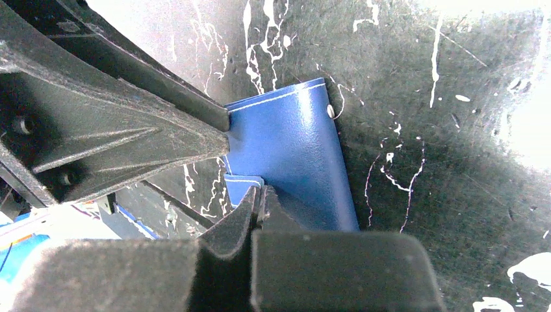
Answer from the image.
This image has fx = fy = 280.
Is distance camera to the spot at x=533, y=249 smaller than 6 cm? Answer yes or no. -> No.
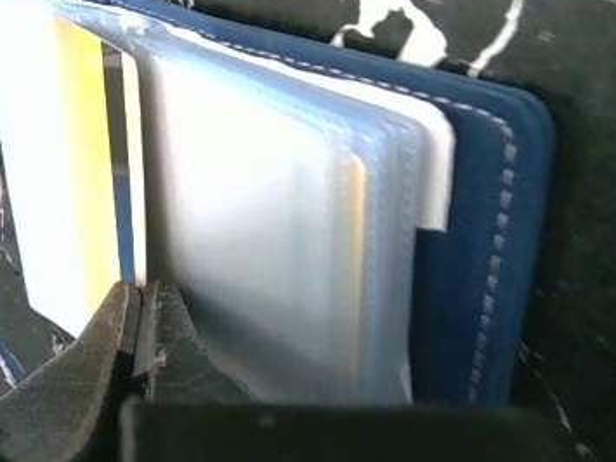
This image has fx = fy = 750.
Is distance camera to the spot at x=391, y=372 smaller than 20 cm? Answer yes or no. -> Yes.
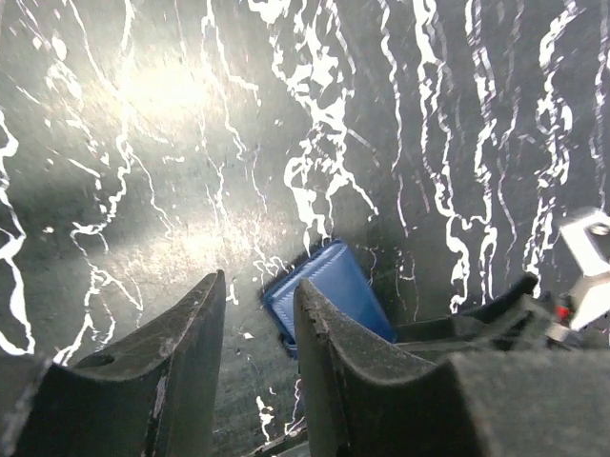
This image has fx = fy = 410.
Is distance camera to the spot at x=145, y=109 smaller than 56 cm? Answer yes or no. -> Yes.
